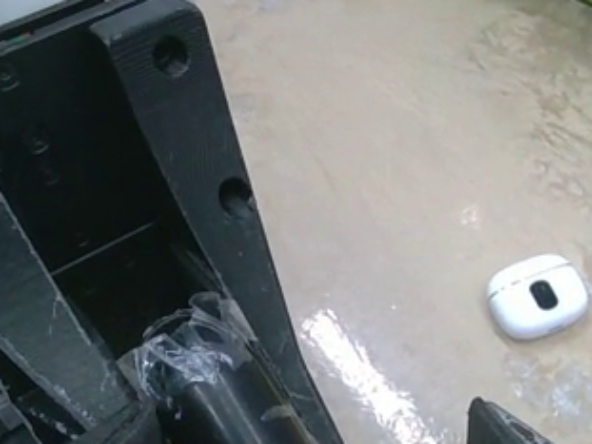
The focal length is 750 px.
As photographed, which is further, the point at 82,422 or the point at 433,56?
the point at 433,56

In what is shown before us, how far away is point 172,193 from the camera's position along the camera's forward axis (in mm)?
162

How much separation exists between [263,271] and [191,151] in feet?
0.098

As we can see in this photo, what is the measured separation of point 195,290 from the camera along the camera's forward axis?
0.580ft

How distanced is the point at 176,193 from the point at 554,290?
0.307 meters

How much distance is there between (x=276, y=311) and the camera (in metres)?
0.165

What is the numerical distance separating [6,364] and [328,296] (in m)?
0.312

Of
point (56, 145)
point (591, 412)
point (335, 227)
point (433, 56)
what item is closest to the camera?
point (56, 145)

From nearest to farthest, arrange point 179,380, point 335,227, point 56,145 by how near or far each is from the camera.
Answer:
1. point 179,380
2. point 56,145
3. point 335,227

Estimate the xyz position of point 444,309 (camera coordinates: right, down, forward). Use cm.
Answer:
(8.9, 5.3, 44.4)

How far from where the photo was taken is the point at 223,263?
0.164m

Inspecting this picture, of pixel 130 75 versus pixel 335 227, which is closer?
pixel 130 75

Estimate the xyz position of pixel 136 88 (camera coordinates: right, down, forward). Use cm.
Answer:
(-3.2, -2.6, 15.7)

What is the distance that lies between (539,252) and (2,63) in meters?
0.368

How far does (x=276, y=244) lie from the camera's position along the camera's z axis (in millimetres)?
492

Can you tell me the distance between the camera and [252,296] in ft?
0.538

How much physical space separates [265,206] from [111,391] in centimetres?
36.4

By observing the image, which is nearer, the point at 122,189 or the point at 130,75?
the point at 130,75

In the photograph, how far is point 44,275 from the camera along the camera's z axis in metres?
0.152

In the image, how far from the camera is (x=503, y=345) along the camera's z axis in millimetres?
424

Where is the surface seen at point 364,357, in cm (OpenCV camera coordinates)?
(4.0, 8.0, 43.6)

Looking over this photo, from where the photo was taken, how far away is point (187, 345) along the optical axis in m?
0.145

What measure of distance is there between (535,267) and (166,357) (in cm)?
32.3
